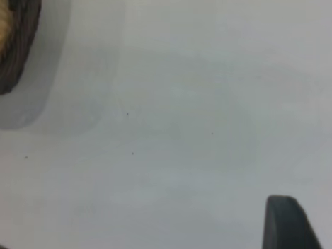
how far away is the basket at (24, 31) from the camera in this shot
Report lengths in centimetres. Roughly is fine.
40 cm.
From the camera, how far is pixel (224, 239), in centimetres? Roughly is fine.
42 cm.
Does pixel (146, 66) fall at a range of less than 20 cm from the camera? (Y/N)
N.
Length of the straight line joining the basket at (24, 31) and pixel (146, 66), in centimetres? Roughly is fine.
14 cm.
Of the two, pixel (1, 207) and pixel (63, 19), which is closest to the camera?
Pixel (1, 207).
